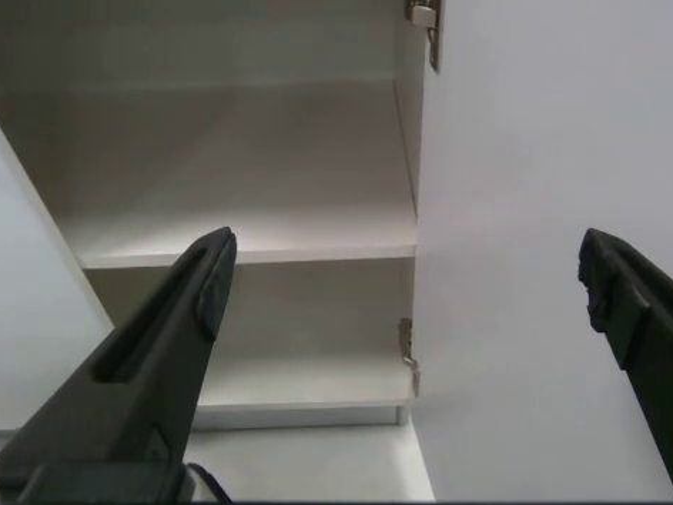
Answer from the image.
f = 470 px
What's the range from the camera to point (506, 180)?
Depth: 24.3 centimetres.

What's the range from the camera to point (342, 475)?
Depth: 70.0 centimetres.

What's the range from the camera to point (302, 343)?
Depth: 72.0 centimetres.

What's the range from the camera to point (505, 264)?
Depth: 26.1 centimetres.

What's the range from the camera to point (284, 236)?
Depth: 51.2 centimetres.

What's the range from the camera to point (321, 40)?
Depth: 78.7 centimetres.

